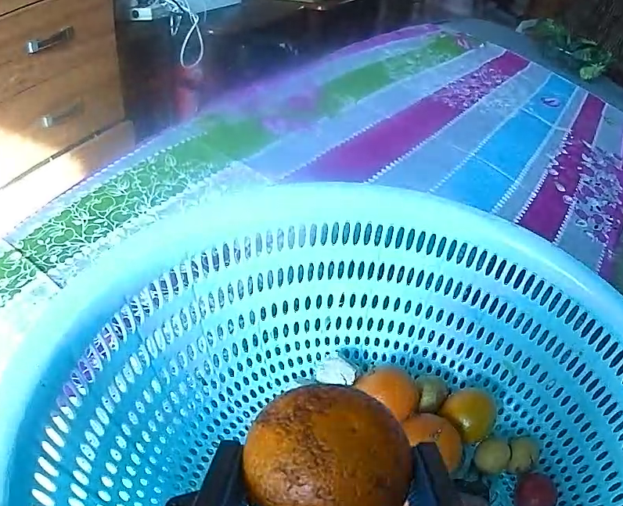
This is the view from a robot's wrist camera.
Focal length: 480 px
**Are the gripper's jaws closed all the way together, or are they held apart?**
They are held apart, with a round orange-brown fruit between them.

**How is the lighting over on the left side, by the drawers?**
Very bright, with overexposed patches

**how much further is the light blue perforated basket at <171, 331> than the point at <61, 314> from the cam
Roughly is fine.**
approximately 6cm

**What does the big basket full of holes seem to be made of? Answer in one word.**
Plastic

